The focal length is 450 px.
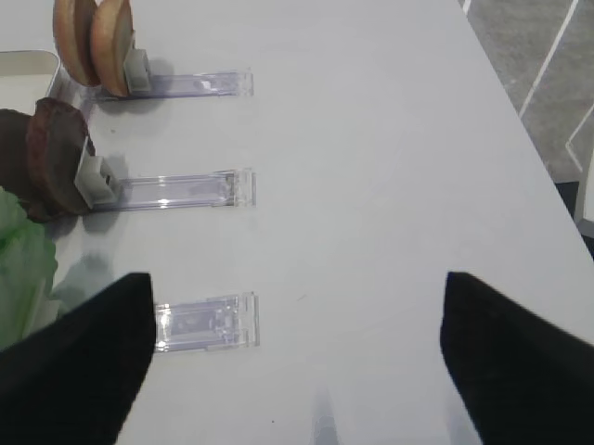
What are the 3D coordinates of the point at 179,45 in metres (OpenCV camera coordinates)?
(-0.142, -0.192, 0.539)

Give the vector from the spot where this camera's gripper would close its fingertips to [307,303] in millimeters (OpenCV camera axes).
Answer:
(7, 47, 221)

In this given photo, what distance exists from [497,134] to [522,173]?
52 mm

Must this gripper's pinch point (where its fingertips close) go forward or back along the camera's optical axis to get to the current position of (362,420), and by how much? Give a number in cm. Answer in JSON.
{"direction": "forward", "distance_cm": 17.2}

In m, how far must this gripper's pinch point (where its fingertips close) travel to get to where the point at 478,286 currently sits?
0.046

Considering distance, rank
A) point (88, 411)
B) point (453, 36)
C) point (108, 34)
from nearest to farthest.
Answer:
1. point (88, 411)
2. point (108, 34)
3. point (453, 36)

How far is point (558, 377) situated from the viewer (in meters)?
0.073

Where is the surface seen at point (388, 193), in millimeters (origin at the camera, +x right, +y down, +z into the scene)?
(80, -14, 408)

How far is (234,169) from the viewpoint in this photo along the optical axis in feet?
1.394

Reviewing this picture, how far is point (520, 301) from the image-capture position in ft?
1.130

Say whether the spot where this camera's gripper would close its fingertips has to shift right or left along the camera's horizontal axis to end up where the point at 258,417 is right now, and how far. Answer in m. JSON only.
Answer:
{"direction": "left", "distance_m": 0.026}

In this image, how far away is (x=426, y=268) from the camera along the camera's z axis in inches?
14.25

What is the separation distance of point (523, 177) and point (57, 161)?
15.48 inches

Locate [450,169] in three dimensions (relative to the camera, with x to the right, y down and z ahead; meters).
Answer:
(0.141, -0.037, 0.425)

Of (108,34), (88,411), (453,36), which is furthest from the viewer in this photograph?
(453,36)

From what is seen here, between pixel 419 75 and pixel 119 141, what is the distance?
0.329m

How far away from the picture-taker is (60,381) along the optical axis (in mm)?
77

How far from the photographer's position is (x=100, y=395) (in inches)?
3.63

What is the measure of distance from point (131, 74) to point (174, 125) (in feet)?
0.218

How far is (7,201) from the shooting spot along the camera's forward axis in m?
0.275

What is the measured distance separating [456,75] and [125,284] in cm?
48.6

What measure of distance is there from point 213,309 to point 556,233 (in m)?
0.288

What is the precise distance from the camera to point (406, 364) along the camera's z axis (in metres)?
0.315

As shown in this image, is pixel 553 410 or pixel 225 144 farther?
pixel 225 144

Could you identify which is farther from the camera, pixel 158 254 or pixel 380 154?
pixel 380 154

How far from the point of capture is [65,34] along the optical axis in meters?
0.398

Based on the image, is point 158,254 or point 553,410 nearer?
point 553,410
